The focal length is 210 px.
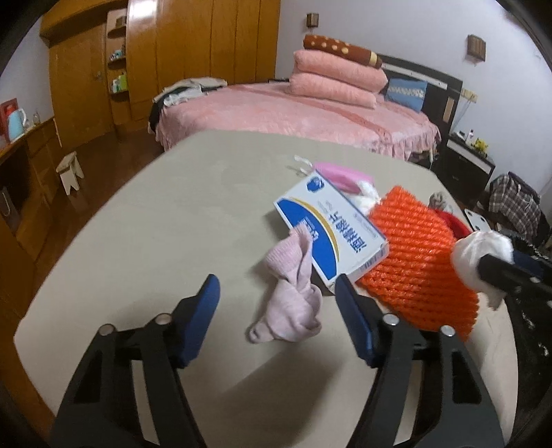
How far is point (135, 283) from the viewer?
0.157 m

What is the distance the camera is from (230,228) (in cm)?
21.7

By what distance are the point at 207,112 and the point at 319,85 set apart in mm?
787

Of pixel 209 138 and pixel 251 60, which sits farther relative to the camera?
pixel 251 60

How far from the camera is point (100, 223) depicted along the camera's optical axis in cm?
20.9

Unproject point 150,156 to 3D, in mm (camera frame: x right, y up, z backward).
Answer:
(-1147, 634, -1597)

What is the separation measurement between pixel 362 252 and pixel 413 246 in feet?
0.183

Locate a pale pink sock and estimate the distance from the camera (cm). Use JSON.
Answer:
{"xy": [293, 296], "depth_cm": 13.1}

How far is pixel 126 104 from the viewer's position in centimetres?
197.2

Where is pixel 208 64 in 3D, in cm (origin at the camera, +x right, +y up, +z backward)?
(-98.0, 230.2, -224.4)

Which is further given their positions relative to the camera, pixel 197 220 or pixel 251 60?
pixel 251 60

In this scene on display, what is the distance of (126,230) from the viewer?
0.667ft

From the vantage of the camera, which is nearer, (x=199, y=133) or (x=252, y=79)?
(x=199, y=133)

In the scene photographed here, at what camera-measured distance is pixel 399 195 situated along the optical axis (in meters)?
0.172

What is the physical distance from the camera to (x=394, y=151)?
0.909 metres

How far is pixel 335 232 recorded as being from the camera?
0.525 ft

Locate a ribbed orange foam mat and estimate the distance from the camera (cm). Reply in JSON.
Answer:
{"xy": [417, 255], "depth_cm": 14.9}

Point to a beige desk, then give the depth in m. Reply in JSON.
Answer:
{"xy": [172, 223], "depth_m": 0.217}

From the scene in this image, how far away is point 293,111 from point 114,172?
157.4 cm

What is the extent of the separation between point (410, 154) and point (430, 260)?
1259 mm
